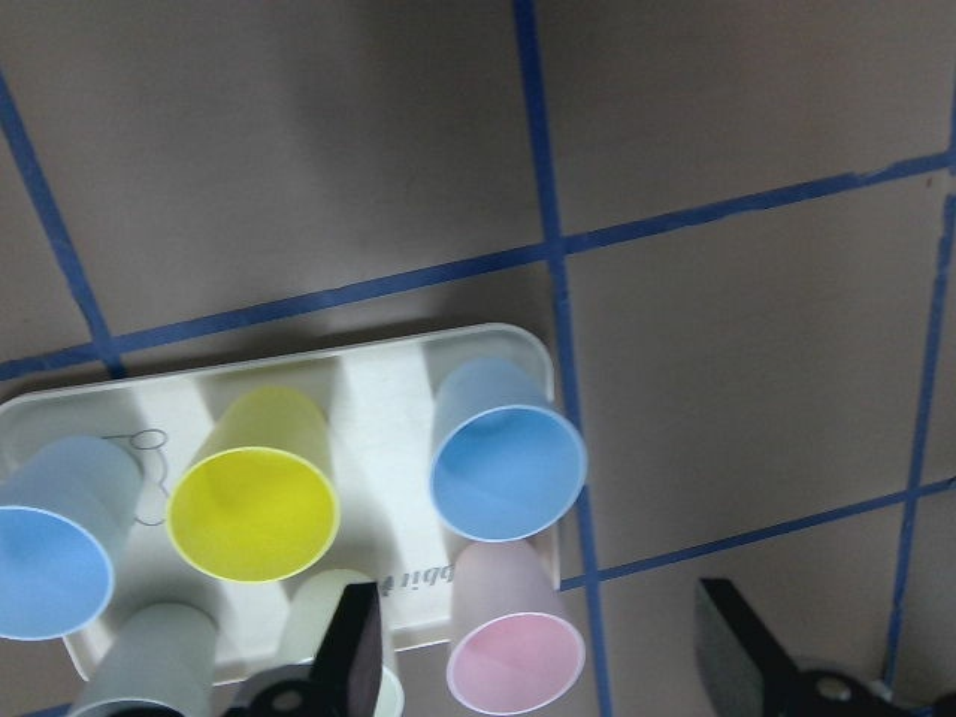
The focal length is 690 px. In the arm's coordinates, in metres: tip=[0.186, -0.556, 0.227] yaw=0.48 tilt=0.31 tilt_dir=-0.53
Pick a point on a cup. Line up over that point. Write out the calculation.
Cup: pixel (254, 507)
Where the gripper would land: (431, 311)
Offset right in the picture ≈ -0.097 m
Offset up in the picture ≈ -0.076 m
Picture right, in the arm's axes = (cos(yaw), sin(yaw)) = (cos(0.48), sin(0.48)) = (0.887, 0.462)
Picture up, in the arm's axes = (-sin(yaw), cos(yaw)) = (-0.462, 0.887)
Move = offset right × picture right + offset up × picture up = -0.097 × (0.887, 0.462) + (-0.076) × (-0.462, 0.887) = (-0.051, -0.112) m
New position = tip + move = (0.186, -0.556) + (-0.051, -0.112) = (0.135, -0.668) m
Distance to move = √((-0.051)² + (-0.112)²) = 0.123 m
Lined up before moving (within 0.02 m)? 0.123 ≥ 0.02, so no
